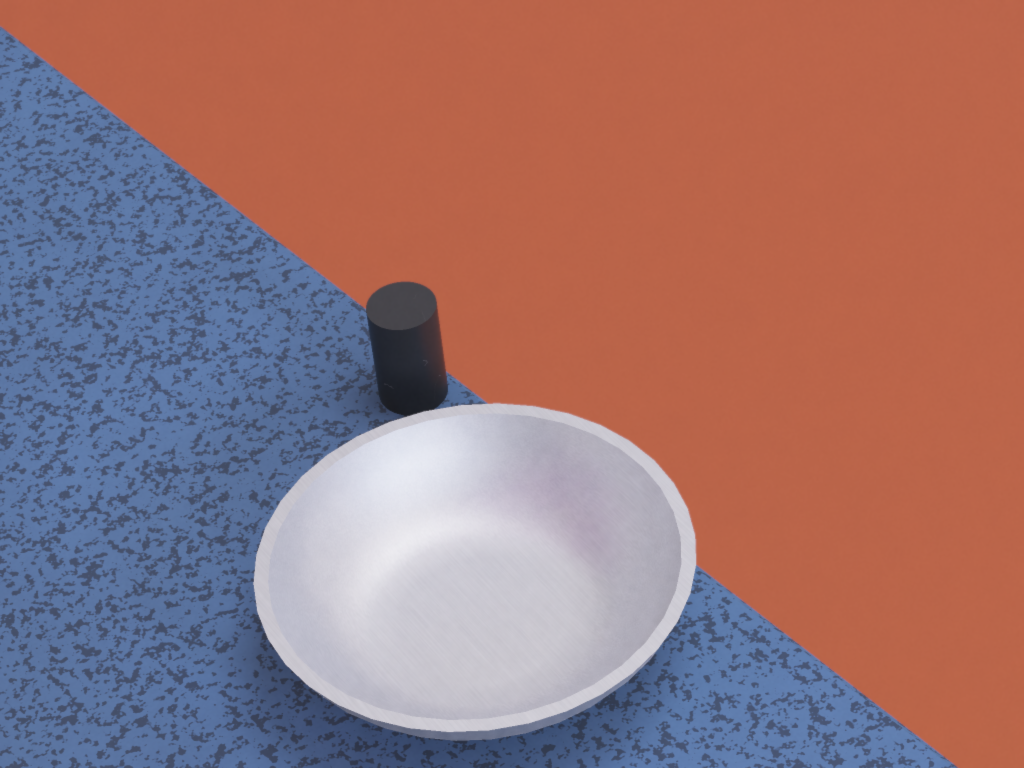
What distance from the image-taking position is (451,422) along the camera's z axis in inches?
27.30

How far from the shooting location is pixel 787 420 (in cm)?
158.7

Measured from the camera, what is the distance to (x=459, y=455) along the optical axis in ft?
2.281

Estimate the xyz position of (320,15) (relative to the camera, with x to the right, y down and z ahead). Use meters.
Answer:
(-0.110, -0.212, 1.853)

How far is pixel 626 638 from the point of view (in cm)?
66.2

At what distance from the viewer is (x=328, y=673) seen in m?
0.657

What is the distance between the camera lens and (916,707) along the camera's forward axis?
57.09 inches

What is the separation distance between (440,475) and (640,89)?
1104 mm

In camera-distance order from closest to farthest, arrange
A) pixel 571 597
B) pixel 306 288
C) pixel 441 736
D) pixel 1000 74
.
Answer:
pixel 441 736 → pixel 571 597 → pixel 306 288 → pixel 1000 74

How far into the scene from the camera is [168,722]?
66.8 cm

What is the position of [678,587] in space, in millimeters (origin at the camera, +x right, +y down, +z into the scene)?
(34, 41, 652)

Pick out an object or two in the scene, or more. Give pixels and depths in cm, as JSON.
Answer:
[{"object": "cap", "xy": [407, 348], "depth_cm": 71.2}]

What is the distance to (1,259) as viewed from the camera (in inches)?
30.58

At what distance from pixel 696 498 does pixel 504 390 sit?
124 mm

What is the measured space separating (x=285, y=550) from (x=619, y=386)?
947 mm

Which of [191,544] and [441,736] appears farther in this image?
[191,544]

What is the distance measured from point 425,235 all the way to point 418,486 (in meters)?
1.019

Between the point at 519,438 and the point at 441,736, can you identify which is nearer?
the point at 441,736
